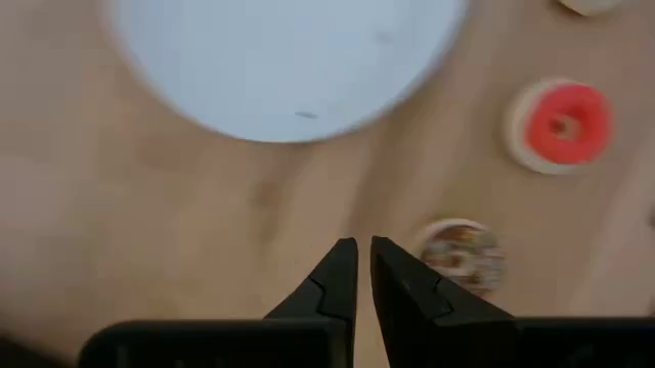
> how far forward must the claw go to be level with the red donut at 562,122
About 6.8 cm, forward only.
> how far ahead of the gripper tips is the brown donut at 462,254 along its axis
6.2 cm forward.
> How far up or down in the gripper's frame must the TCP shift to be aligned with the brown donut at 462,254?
You'd move 4.1 cm down.
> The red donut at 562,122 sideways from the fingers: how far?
10.5 cm to the right, approximately.
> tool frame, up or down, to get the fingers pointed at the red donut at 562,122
It's up.
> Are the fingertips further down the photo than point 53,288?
No.
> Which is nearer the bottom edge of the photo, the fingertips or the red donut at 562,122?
The fingertips are nearer the bottom of the photo than the red donut at 562,122.
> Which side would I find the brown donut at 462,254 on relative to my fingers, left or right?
Right for the brown donut at 462,254.
